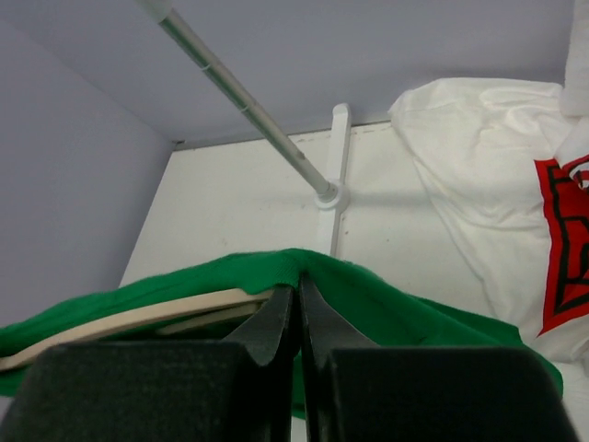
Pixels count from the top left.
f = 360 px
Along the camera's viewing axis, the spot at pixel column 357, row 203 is 595 millimetres out.
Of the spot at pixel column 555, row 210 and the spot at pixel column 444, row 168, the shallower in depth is the spot at pixel column 555, row 210.
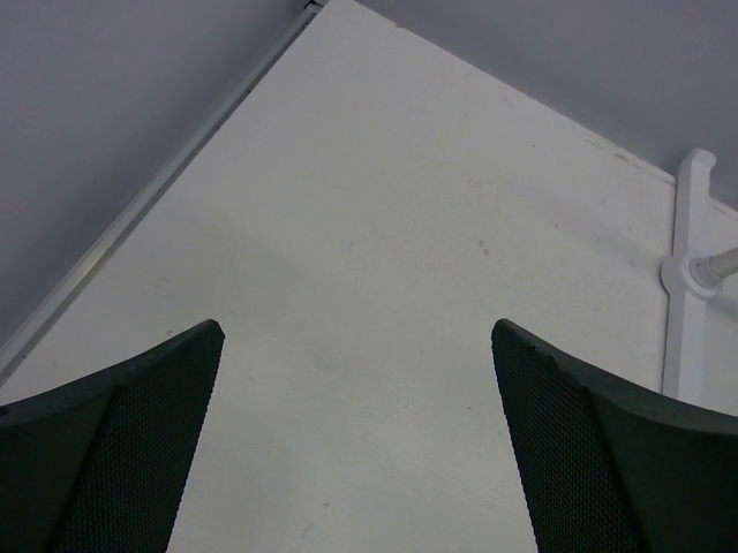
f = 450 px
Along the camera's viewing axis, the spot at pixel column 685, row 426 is 63 millimetres out.
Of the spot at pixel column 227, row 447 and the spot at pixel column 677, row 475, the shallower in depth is the spot at pixel column 677, row 475.
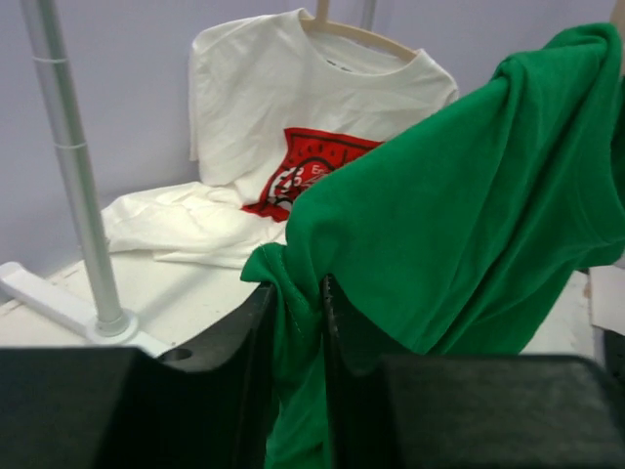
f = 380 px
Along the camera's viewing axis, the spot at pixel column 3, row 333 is 442 millimetres out.
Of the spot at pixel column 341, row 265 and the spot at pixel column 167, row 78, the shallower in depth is the spot at pixel column 341, row 265.
